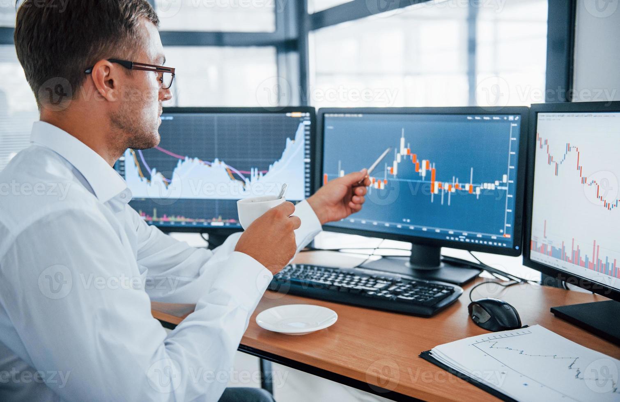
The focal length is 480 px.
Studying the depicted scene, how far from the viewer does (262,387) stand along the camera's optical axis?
1.82 meters

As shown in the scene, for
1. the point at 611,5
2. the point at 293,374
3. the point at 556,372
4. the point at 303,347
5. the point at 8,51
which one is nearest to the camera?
the point at 556,372

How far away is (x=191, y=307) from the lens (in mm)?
1245

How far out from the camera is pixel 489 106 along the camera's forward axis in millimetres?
1222

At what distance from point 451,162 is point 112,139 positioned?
0.85m

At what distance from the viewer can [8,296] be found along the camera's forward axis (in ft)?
2.32

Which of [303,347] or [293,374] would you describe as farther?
[293,374]

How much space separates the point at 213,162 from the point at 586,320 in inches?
44.5

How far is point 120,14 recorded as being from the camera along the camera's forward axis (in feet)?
3.01

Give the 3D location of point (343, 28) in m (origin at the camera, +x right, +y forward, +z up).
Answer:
(0.15, 2.18, 0.79)

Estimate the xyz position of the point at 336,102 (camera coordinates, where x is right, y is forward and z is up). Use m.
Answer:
(0.12, 2.21, 0.45)

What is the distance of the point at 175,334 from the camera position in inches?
32.6

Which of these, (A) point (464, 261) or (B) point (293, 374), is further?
(B) point (293, 374)

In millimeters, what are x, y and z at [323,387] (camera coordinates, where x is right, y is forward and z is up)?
(44, 1530, -597)

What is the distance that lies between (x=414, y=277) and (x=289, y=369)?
2.41ft

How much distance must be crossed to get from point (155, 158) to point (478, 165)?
3.31 ft

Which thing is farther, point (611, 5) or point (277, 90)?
point (277, 90)

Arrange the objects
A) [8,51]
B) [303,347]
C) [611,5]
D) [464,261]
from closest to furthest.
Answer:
[303,347], [611,5], [464,261], [8,51]

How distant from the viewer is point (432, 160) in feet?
4.34

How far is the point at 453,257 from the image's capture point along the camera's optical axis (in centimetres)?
149

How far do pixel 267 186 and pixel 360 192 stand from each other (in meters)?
0.36

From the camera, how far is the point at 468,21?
1.75m

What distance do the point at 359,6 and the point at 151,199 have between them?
118cm
